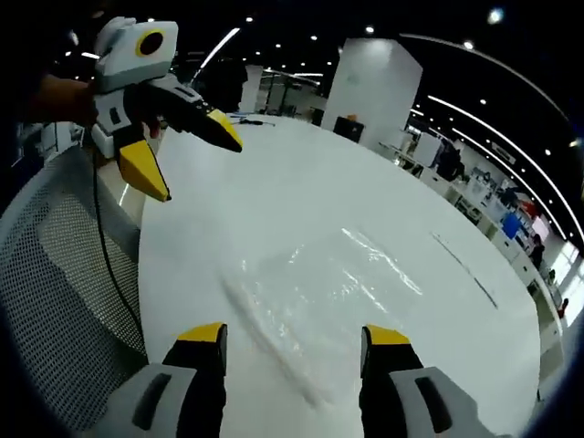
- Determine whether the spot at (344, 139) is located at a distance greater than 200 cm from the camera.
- no
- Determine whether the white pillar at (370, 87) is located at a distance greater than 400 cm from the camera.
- no
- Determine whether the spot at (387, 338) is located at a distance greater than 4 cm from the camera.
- yes
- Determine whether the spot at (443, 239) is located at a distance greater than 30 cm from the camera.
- yes
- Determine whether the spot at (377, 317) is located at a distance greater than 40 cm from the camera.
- no
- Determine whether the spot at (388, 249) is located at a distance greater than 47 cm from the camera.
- no
